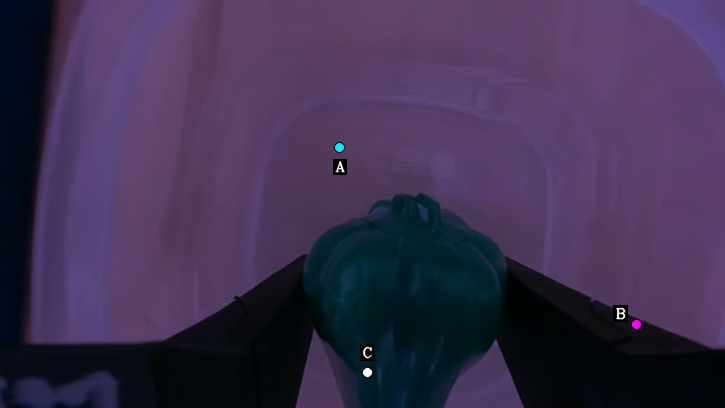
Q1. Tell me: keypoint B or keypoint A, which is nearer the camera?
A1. Keypoint B.

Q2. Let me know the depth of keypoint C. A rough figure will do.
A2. 3 inches.

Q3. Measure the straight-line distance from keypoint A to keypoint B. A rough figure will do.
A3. 4 inches.

